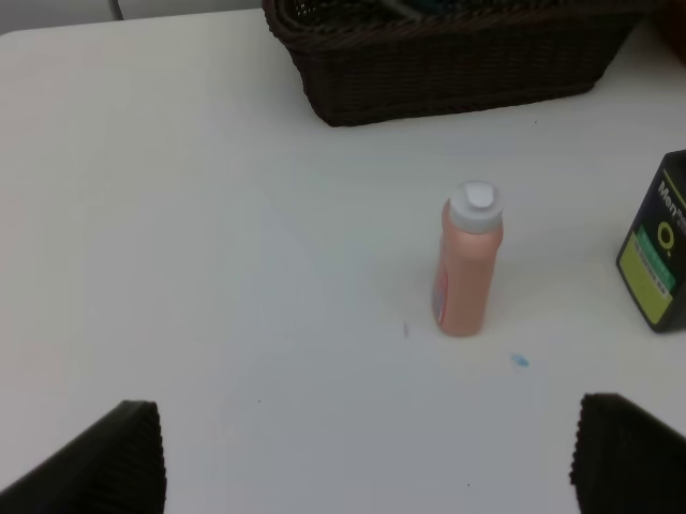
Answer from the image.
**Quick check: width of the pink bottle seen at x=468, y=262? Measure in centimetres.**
3.2 centimetres.

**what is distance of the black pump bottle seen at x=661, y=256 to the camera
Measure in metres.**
0.386 metres.

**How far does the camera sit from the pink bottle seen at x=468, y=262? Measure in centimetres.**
35.8 centimetres.

